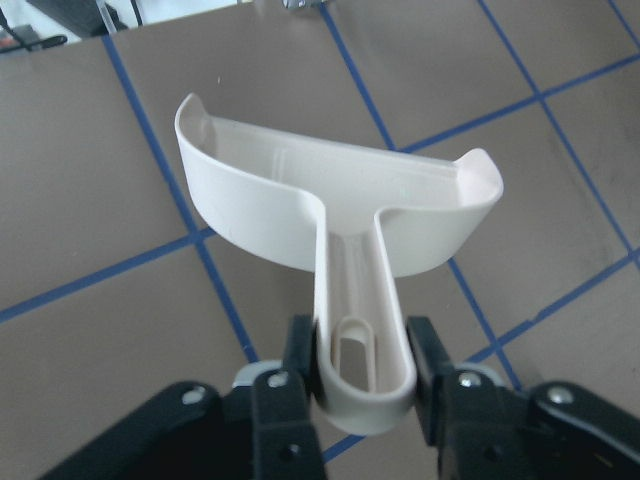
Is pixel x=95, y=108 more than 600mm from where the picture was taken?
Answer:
no
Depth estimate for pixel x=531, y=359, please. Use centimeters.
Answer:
51.8cm
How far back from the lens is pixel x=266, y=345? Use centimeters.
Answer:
44.7cm
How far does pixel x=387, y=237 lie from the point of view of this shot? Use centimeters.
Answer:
21.0cm
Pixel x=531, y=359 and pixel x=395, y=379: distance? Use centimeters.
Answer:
44.8cm
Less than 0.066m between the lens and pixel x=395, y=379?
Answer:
no
